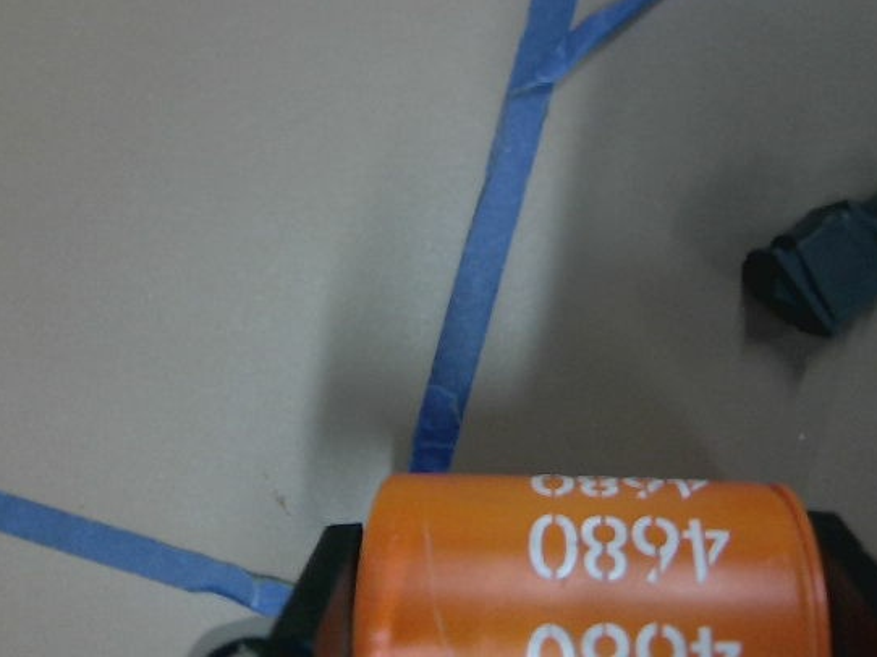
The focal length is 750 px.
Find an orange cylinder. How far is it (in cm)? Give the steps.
Position in the image: (541, 567)
Edges: (360, 565), (821, 565)
Span in pixels = 821 - 360 = 461 px
True span ≈ 7.7 cm
Depth = focal length × true span / span in pixels = 750 × 7.7 / 461 = 12.5 cm
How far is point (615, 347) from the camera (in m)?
0.168
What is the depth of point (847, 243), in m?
0.149
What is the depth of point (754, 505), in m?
0.132
